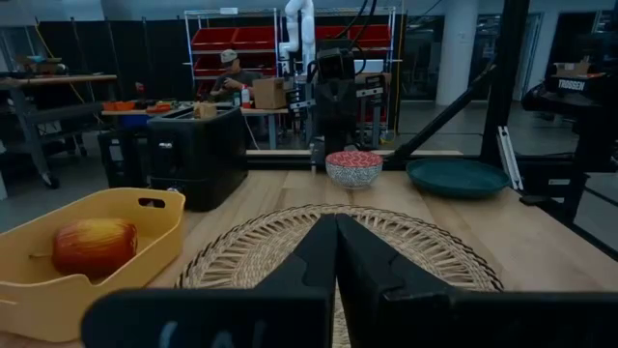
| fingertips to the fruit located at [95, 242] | Left: 264 millimetres; down: 140 millimetres; forward: 218 millimetres. |
